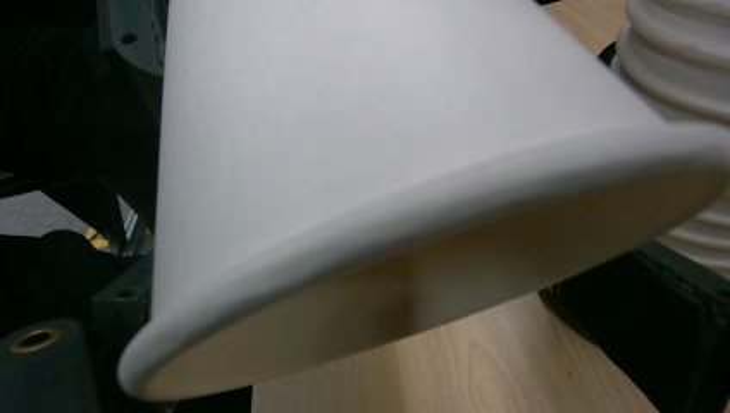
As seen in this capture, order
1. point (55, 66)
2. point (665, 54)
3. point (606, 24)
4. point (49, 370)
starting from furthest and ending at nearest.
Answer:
1. point (606, 24)
2. point (55, 66)
3. point (665, 54)
4. point (49, 370)

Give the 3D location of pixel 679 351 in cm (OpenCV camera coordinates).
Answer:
(5.3, 2.5, 6.3)

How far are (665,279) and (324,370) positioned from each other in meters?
0.188

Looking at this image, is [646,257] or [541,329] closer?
[646,257]

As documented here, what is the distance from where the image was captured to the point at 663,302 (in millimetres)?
64

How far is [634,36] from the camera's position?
0.404 feet

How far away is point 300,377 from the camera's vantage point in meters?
0.215

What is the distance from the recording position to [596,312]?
0.080 meters

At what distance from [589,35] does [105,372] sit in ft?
1.663

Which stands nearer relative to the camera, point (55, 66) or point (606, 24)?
point (55, 66)

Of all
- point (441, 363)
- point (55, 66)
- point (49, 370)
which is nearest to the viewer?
point (49, 370)

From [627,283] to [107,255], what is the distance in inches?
14.24

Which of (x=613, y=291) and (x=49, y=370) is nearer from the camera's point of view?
(x=49, y=370)

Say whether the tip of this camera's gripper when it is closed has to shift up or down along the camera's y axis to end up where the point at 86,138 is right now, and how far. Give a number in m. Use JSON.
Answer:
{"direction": "up", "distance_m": 0.064}

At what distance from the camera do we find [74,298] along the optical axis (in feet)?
0.879

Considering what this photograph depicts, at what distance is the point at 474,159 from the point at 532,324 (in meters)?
0.206

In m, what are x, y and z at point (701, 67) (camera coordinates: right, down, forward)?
(0.092, -0.038, 0.102)

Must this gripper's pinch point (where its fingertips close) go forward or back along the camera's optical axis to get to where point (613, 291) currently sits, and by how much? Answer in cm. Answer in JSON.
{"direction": "back", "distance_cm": 3.8}

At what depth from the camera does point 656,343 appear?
67 mm

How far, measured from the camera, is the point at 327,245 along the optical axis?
0.122 feet

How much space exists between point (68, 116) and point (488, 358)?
0.359m

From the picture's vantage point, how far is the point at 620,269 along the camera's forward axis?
0.071m

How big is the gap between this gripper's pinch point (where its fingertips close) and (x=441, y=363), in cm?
12.8

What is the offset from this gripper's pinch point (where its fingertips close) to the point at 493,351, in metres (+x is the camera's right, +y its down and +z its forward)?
(0.062, 0.074, 0.093)

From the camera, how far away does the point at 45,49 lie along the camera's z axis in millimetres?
278

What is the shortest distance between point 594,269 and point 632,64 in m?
0.086

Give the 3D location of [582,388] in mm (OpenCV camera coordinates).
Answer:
(109, 91, 185)
